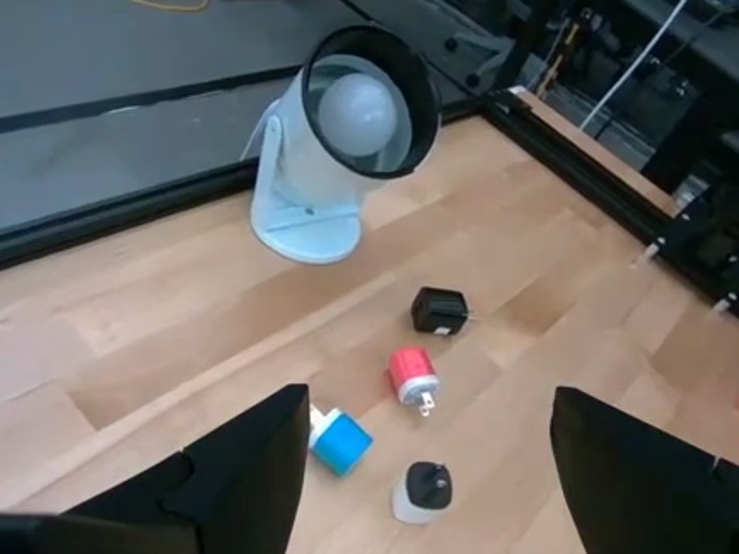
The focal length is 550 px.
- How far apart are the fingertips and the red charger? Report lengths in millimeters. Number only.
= 313
